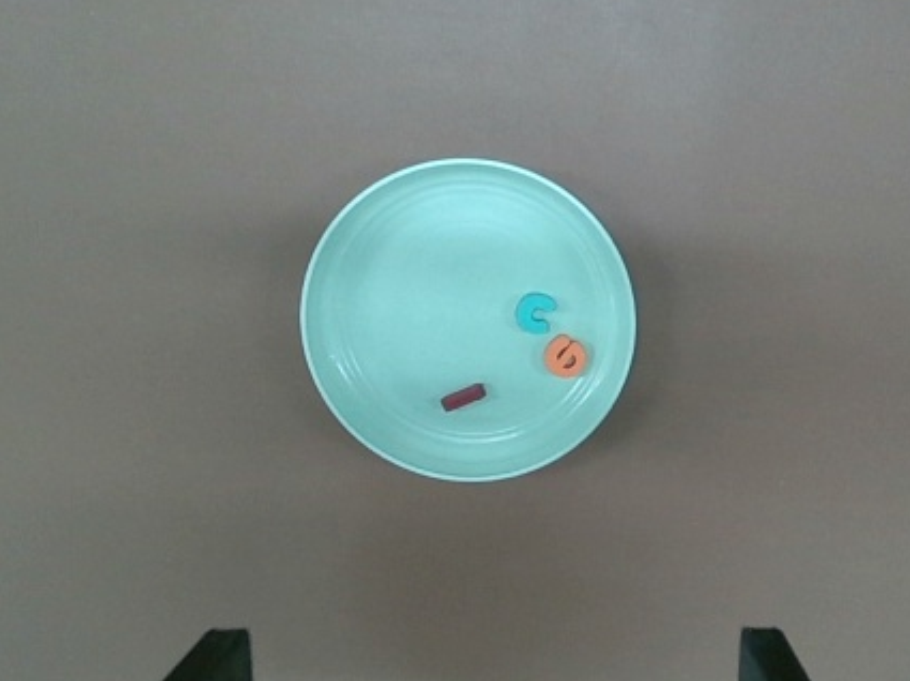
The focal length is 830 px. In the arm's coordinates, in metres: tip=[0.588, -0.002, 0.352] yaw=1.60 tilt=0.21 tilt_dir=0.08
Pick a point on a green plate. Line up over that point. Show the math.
Green plate: at (418, 275)
Where the gripper would land: (525, 262)
Gap right in the picture ≈ -0.065 m
Gap up in the picture ≈ -0.006 m
Picture right, in the arm's axes = (cos(yaw), sin(yaw)) = (cos(1.60), sin(1.60)) = (-0.029, 1.000)
Picture up, in the arm's axes = (-sin(yaw), cos(yaw)) = (-1.000, -0.029)
Move = gap right × picture right + gap up × picture up = -0.065 × (-0.029, 1.000) + (-0.006) × (-1.000, -0.029) = (0.008, -0.065) m
Goal = tip + move = (0.588, -0.002) + (0.008, -0.065) = (0.596, -0.067) m
Length of the move = √(0.008² + (-0.065)²) = 0.065 m
Lined up before the move (within 0.02 m)? 0.065 ≥ 0.02, so no
